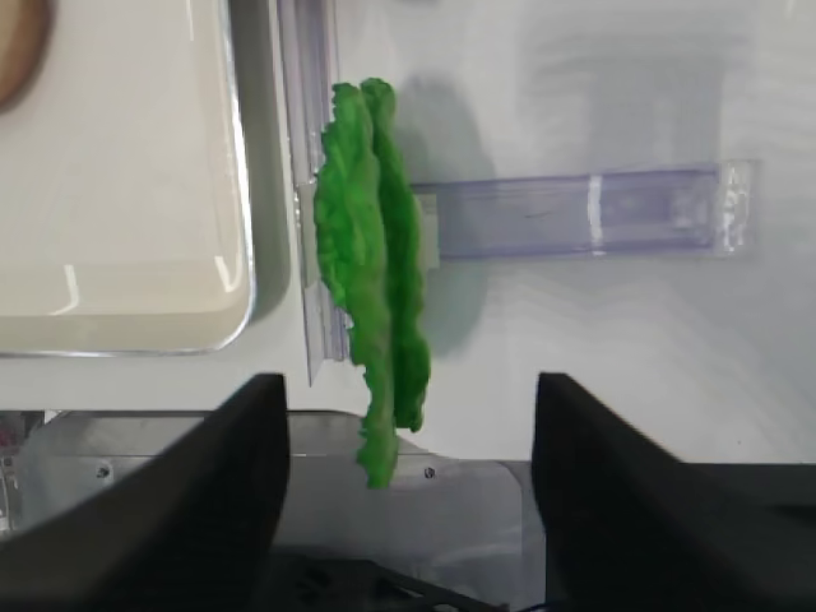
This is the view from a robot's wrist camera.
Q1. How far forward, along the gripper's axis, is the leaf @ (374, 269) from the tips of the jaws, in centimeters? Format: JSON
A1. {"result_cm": 3.0}

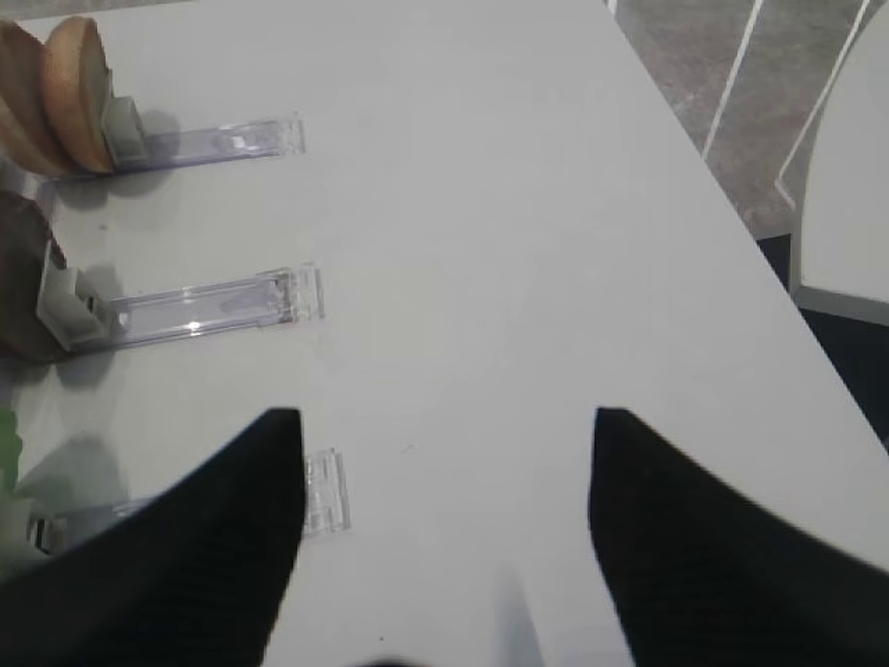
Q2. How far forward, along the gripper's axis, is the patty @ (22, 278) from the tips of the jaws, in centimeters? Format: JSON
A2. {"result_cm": 21.9}

